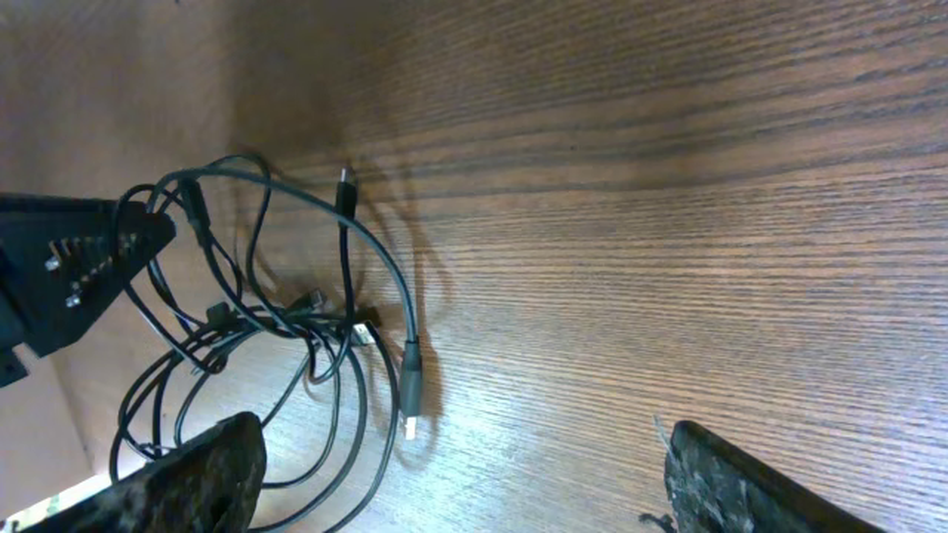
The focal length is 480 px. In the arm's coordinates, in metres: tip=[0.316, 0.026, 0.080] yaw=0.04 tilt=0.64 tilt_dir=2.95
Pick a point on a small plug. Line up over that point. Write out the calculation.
Small plug: pixel (409, 384)
Where the gripper would land: (627, 306)
Gap right in the picture: about -0.102 m
Gap up in the picture: about -0.065 m
Picture right, in the arm's axes = (cos(yaw), sin(yaw)) = (cos(0.04), sin(0.04)) = (0.999, 0.040)
Picture up, in the arm's axes = (-sin(yaw), cos(yaw)) = (-0.040, 0.999)
Move = gap right * picture right + gap up * picture up = -0.102 * (0.999, 0.040) + (-0.065) * (-0.040, 0.999) = (-0.099, -0.069) m
Target = tip + move = (0.316, 0.026) + (-0.099, -0.069) = (0.217, -0.043) m
Length of the move = sqrt((-0.099)^2 + (-0.069)^2) = 0.121 m
Lined up before the move (within 0.02 m)? 0.121 >= 0.02, so no
